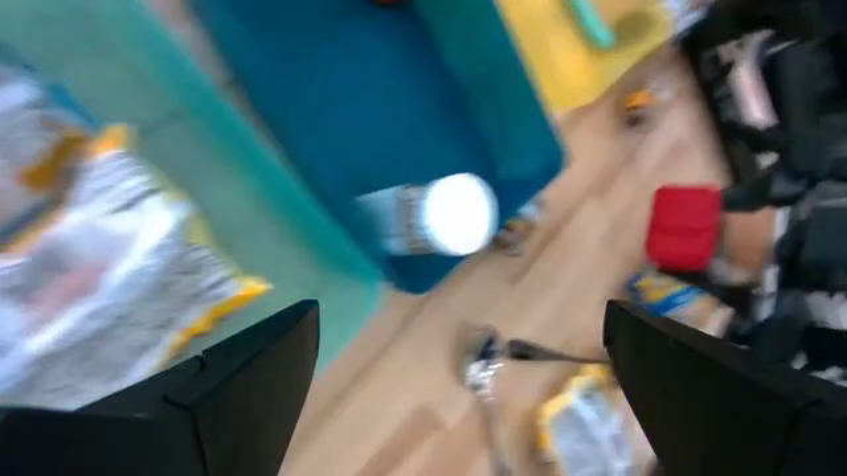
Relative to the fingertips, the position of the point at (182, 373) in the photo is lower.
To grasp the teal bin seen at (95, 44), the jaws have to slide left.
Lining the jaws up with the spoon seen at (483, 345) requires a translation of 36 millimeters to the right and 144 millimeters down.
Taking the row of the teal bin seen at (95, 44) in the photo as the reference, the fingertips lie below it.
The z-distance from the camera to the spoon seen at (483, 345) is 351 millimeters.
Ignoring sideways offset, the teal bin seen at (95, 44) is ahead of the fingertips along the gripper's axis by 163 millimeters.
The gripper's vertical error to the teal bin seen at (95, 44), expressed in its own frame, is 79 millimeters up.
